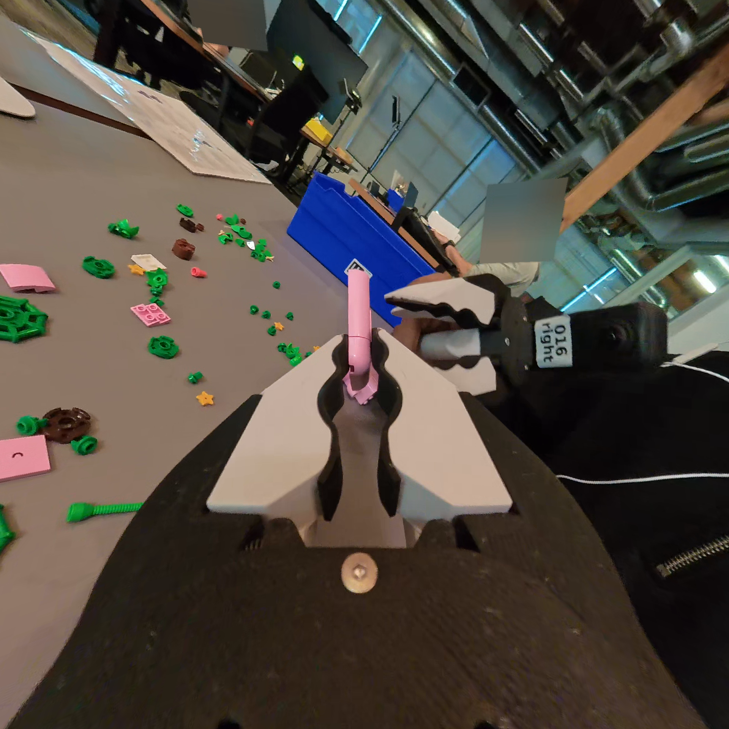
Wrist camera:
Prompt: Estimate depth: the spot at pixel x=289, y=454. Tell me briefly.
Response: Estimated at 7.5 cm.

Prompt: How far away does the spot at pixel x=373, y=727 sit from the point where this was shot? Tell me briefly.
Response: Approximately 3.7 cm.

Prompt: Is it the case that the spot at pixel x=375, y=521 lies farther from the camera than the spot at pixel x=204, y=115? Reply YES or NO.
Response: NO

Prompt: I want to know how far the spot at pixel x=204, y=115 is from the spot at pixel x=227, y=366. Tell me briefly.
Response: Somewhere around 235.9 cm.

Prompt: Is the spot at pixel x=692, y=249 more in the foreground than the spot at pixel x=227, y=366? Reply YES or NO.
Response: NO

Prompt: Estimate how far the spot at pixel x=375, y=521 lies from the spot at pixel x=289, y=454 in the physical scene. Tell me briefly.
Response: Close to 17.0 cm.

